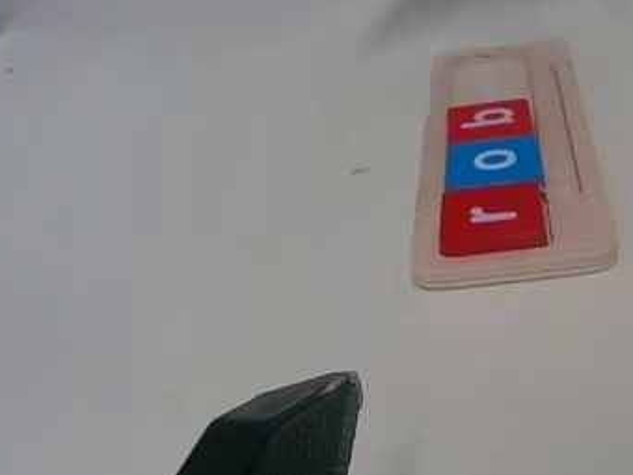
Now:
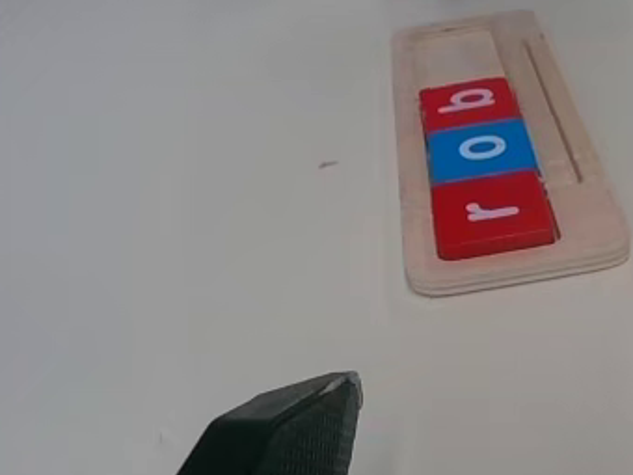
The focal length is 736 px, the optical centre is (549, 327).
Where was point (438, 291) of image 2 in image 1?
[436, 285]
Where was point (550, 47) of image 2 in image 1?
[576, 73]
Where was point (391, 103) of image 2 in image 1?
[422, 118]
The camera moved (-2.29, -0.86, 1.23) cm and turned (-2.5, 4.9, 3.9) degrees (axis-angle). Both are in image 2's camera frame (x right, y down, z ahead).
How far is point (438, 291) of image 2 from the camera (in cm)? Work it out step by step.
In image 1: (436, 285)
Lens distortion: small
Corrected for the turn = (436, 285) rotated by (2.5, -4.9, -3.9) degrees = (366, 262)
Disparity in x = 366 - 438 = -72 px
Pixels from centre = 366 - 549 = -183 px
Depth = (focal length · move right - pixels from centre · move ahead) / disparity = (736 · (-2.29) - (-183) · 1.23) / (-72) = (-1685.44 - (-225.09)) / (-72) = -1460.35 / (-72) = 20.3 cm
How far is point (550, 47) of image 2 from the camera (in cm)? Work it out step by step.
In image 1: (576, 73)
Lens distortion: small
Corrected for the turn = (576, 73) rotated by (2.5, -4.9, -3.9) degrees = (494, 37)
Disparity in x = 494 - 550 = -56 px
Pixels from centre = 494 - 549 = -55 px
Depth = (focal length · move right - pixels from centre · move ahead) / disparity = (736 · (-2.29) - (-55) · 1.23) / (-56) = (-1685.44 - (-67.65)) / (-56) = -1617.79 / (-56) = 28.9 cm
